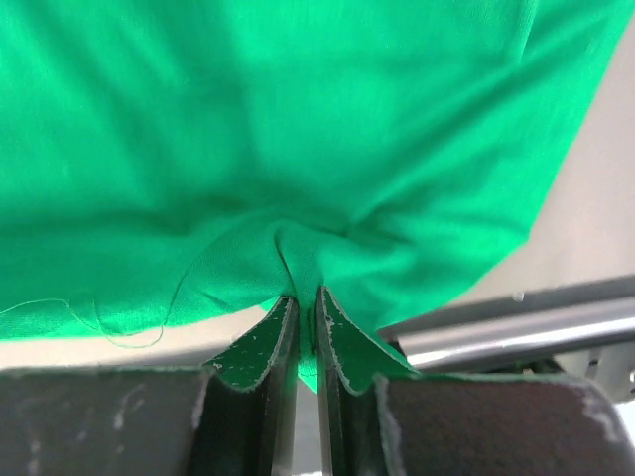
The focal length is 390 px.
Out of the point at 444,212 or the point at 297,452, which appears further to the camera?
the point at 297,452

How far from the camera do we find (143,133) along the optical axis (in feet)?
0.55

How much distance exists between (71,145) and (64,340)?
11.9cm

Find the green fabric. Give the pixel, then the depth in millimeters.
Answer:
(297, 130), 173 millimeters

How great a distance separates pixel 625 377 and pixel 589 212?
0.15m

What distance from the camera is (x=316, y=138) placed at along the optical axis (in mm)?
176

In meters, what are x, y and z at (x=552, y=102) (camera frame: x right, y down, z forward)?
(0.104, -0.061, 0.170)

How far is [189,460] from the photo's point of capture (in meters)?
0.03

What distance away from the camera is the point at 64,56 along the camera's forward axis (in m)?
0.15

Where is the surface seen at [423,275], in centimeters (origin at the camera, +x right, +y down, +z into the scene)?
(5.6, 1.8, 20.4)

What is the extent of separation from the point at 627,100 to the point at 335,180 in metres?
0.14

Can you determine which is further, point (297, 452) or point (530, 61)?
point (297, 452)

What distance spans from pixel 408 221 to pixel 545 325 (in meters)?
0.15

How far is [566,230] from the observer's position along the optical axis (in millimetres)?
213

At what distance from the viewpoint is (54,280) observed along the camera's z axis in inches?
7.37

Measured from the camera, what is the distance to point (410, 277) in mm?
203

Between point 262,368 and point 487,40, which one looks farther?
point 487,40

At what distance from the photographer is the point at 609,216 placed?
212mm
